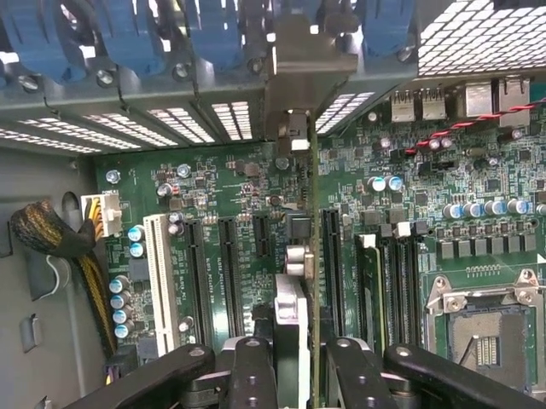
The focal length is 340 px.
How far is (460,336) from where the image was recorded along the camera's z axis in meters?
0.210

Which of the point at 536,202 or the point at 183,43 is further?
the point at 536,202

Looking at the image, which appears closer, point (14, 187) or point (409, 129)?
point (14, 187)

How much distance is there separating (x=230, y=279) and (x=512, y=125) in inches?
6.98

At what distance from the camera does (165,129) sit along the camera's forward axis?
14.0 centimetres

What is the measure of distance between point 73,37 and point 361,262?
0.172 meters

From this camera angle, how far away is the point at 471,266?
0.209m

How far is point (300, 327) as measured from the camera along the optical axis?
11.7 centimetres

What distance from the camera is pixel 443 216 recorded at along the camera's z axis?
8.14 inches

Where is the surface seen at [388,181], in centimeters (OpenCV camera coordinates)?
(6.8, -1.6, 19.6)

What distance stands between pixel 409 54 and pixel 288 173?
4.58 inches

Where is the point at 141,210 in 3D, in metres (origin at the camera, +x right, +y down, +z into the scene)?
(-0.078, 0.001, 0.201)

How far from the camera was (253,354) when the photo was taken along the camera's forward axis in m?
0.102

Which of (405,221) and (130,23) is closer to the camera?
(130,23)

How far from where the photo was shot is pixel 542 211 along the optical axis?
0.207 m

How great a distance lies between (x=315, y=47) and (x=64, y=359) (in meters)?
0.183

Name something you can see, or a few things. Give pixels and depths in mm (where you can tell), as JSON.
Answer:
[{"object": "gpu", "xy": [313, 256]}, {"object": "processor socket", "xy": [486, 333], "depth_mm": 210}, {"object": "motherboard", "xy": [223, 179], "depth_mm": 201}]

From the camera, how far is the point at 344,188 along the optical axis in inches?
8.02
